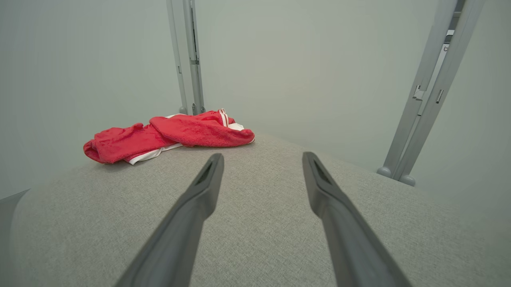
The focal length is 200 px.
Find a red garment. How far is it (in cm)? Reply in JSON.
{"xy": [201, 130], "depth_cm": 42.9}
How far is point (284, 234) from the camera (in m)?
0.242
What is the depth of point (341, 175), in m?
0.362
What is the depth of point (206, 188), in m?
0.084
